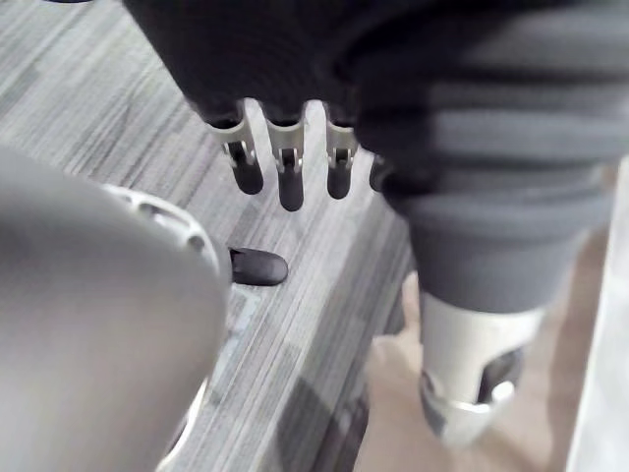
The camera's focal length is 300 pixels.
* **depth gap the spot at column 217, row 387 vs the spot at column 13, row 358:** 42 centimeters.
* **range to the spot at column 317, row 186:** 66 centimeters.
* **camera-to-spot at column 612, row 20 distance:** 4 centimeters.
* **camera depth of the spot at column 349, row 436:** 56 centimeters.
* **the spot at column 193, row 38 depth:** 7 centimeters.
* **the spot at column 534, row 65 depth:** 4 centimeters.
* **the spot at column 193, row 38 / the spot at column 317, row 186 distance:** 59 centimeters.
